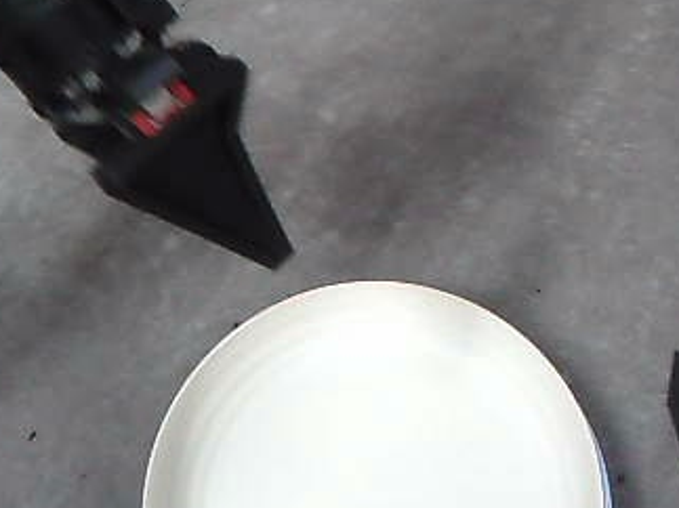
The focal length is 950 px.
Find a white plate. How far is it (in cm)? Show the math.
Position in the image: (377, 485)
Endpoints: (148, 470), (600, 470)
Apparent size = 600 − 148 = 452 px
Actual size ≈ 20.5 cm
Distance from the camera = focal length × actual size ÷ apparent size = 950 × 20.5 ÷ 452 = 43.1 cm
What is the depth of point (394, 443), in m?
0.455
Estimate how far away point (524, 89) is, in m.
0.607
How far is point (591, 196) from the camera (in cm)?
53.9
